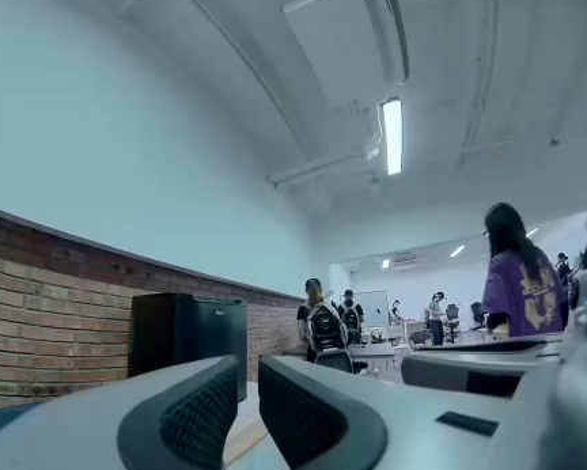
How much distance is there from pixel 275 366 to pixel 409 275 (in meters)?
5.327

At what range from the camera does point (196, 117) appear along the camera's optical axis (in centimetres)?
143.4

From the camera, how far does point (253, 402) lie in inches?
31.29

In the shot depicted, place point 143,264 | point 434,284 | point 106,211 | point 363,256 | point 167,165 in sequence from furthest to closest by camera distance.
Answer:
point 434,284 → point 363,256 → point 167,165 → point 143,264 → point 106,211

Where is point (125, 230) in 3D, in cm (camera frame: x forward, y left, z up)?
(74.8, 76.5, 3.8)

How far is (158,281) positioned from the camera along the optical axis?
3.206ft

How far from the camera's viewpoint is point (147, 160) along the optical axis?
936mm

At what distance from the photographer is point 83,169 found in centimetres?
58.6

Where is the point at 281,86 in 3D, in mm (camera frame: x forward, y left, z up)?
(1919, 53, 1541)

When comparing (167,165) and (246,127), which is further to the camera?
(246,127)

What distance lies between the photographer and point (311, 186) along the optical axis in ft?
10.649

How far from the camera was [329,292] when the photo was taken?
3.583 m

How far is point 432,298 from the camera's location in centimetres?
421.1

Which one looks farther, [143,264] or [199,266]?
[199,266]

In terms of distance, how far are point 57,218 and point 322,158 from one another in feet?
7.710

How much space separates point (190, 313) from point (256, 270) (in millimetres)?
1166

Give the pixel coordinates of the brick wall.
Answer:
(11, 298)

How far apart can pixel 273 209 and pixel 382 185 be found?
2235 millimetres
